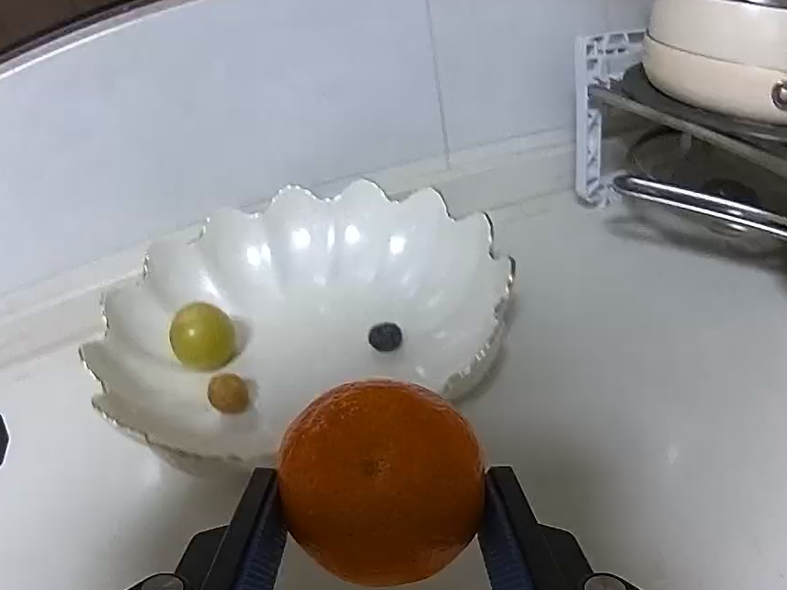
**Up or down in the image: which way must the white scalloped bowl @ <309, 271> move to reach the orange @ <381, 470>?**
down

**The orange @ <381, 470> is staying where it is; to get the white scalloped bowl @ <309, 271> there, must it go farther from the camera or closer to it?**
closer

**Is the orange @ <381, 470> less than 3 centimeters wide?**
no

